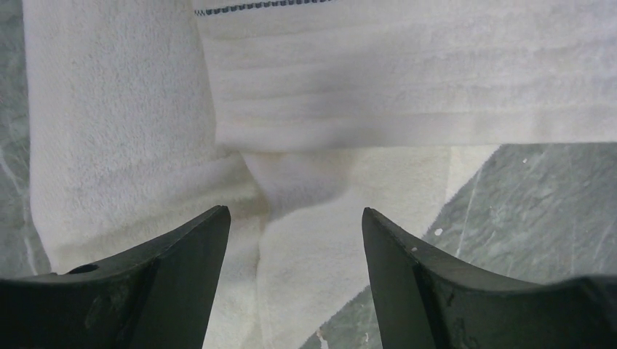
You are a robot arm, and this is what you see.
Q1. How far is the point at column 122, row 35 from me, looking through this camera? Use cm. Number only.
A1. 14

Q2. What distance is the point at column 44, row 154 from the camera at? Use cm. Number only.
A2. 14

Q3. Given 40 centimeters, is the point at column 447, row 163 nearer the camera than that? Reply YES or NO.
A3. YES.

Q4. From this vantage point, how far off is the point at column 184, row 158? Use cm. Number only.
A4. 17

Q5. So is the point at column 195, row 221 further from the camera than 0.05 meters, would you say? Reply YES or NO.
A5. YES.

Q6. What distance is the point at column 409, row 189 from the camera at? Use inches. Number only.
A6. 9

